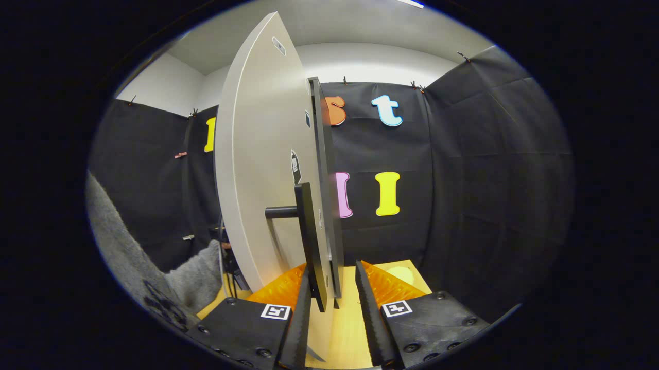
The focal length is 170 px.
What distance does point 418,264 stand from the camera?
0.915 meters

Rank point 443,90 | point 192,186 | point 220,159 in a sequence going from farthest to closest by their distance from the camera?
point 192,186 → point 443,90 → point 220,159

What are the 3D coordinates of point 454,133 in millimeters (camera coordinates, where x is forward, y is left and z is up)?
(671, -684, 346)

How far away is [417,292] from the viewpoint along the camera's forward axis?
71 mm

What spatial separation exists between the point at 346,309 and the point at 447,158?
3.253ft

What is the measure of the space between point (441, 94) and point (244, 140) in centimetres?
112.1

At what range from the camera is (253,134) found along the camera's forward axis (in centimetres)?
11.1

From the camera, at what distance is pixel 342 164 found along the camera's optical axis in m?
0.912

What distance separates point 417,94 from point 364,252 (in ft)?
4.162

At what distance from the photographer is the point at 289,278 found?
0.343ft

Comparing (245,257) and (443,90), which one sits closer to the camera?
(245,257)

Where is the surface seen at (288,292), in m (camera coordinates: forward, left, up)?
(0.085, 0.027, -0.076)

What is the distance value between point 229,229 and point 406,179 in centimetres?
96.3

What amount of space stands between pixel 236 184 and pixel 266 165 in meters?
0.049

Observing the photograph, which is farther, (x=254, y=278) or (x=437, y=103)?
(x=437, y=103)

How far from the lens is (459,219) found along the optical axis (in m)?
0.679

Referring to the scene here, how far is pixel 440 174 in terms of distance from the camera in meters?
0.820

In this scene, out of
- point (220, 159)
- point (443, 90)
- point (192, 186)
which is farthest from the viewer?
point (192, 186)

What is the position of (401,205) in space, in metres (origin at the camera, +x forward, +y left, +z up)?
(0.910, -0.417, -0.109)

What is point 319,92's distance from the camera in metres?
0.378

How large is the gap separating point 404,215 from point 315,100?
84.5cm

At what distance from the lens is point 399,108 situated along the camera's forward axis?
0.878m
